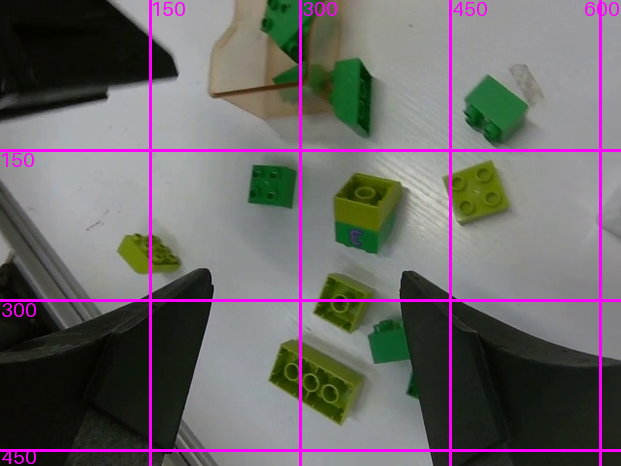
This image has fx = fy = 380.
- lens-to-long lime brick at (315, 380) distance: 28.0 cm
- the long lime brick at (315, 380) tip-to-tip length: 6.5 cm
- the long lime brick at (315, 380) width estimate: 3.6 cm
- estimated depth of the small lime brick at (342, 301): 27.7 cm
